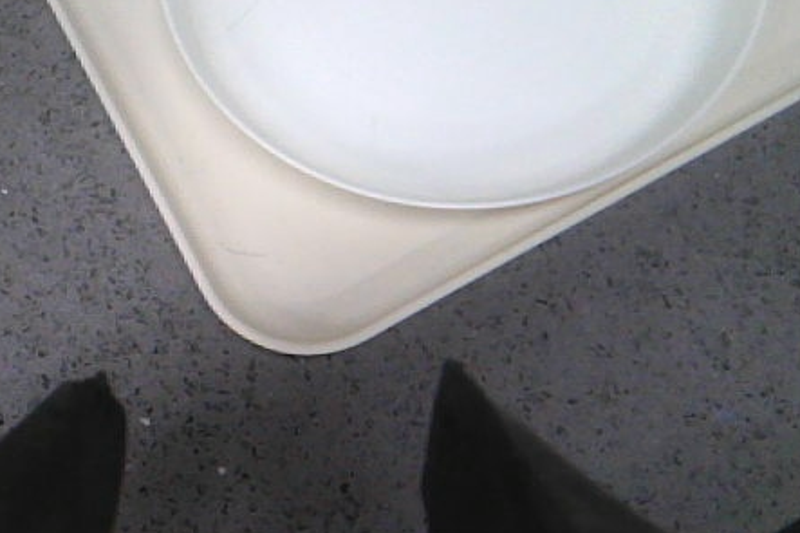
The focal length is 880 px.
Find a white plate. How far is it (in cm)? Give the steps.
Location: (455, 29)
Edge pixels: (170, 28), (755, 28)
Size in the image = 755 - 170 = 585 px
Physical size: about 17.5 cm
Depth = focal length * physical size / size in the image = 880 * 17.5 / 585 = 26.3 cm
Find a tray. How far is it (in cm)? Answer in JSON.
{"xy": [311, 266], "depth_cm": 26.4}
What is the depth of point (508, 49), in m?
0.280
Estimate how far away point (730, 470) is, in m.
0.237
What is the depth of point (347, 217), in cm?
26.8
